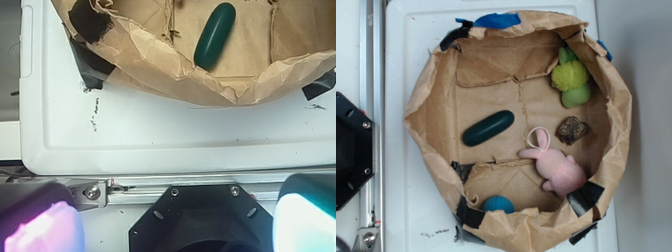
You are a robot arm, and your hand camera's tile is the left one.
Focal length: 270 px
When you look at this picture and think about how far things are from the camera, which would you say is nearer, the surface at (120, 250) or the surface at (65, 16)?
The surface at (65, 16).
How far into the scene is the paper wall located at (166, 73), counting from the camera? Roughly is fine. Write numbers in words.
Six inches.
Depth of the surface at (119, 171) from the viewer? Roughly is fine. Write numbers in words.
Eleven inches.
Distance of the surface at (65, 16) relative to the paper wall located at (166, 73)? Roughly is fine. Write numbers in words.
Three inches.
